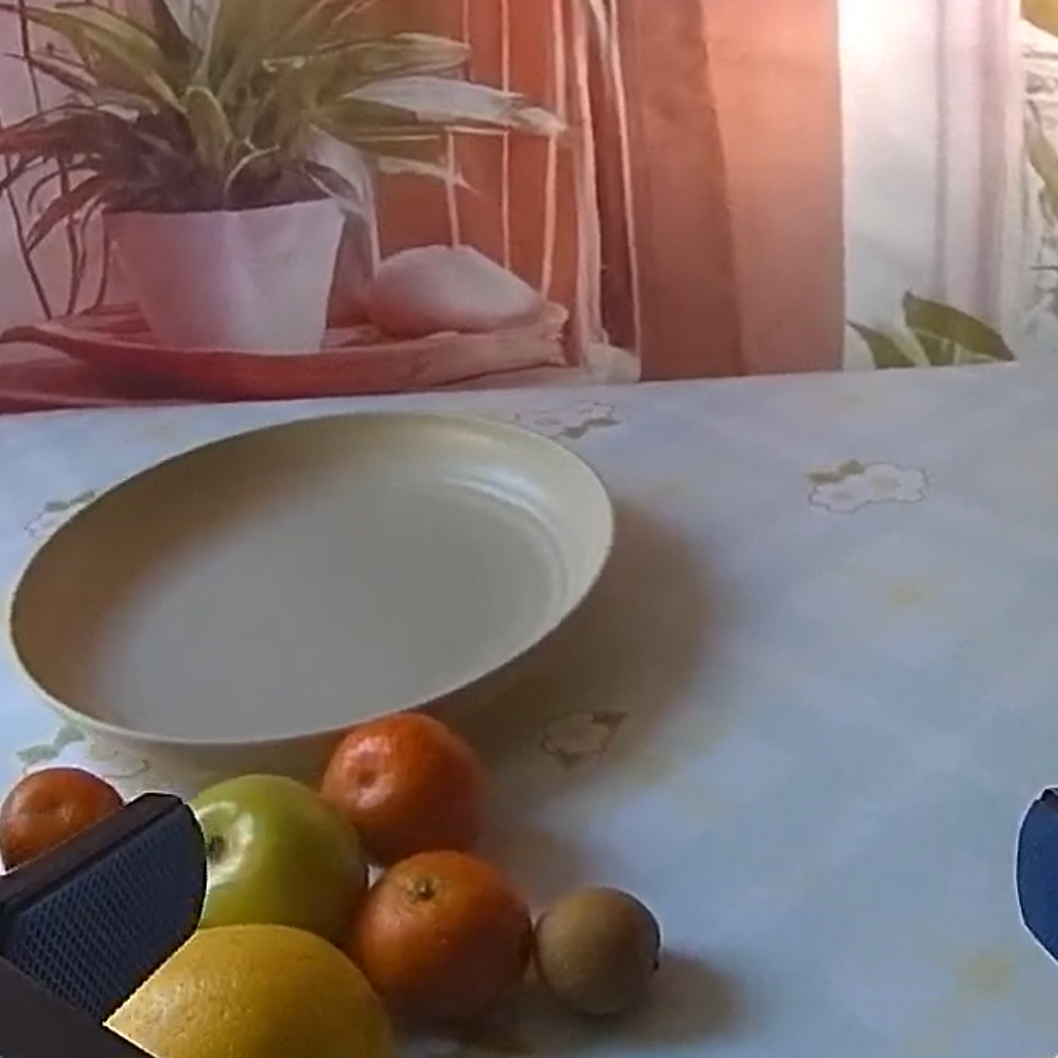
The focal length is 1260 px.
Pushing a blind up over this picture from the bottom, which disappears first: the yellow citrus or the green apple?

the yellow citrus

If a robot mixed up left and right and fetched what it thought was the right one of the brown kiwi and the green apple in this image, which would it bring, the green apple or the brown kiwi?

the green apple

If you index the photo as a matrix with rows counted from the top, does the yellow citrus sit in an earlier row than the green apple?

no

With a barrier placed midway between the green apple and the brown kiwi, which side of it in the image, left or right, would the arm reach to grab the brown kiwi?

right

